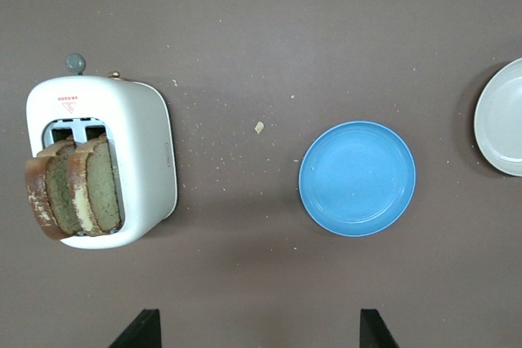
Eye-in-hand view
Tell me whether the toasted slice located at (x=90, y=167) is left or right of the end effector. Left.
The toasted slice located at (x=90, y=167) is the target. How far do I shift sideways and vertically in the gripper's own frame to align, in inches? Left: 7.9 in and up: 2.6 in.
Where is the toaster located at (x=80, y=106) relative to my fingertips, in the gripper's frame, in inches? Left: 9.2 in, up: 5.5 in and forward: 10.0 in.
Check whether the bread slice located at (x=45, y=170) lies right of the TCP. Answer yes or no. No.
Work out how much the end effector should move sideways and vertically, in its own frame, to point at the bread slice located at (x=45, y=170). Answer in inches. Left: 9.5 in and up: 2.5 in.
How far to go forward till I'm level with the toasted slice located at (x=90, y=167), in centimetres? Around 21.0 cm.
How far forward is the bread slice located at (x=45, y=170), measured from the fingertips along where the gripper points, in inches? Around 7.9 in.
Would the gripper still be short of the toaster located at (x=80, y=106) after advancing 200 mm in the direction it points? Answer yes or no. Yes.
